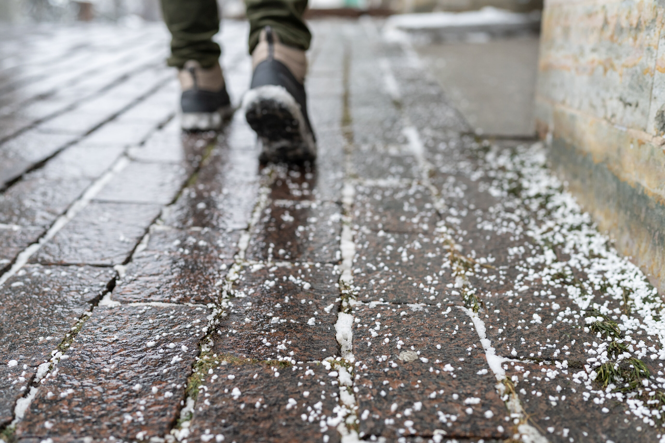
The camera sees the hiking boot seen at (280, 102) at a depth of 110.1 cm.
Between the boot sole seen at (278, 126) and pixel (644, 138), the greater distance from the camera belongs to the boot sole seen at (278, 126).
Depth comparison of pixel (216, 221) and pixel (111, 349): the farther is pixel (216, 221).
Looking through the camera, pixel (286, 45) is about 120.3 cm away.
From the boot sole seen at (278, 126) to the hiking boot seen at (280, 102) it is 5.8 cm.
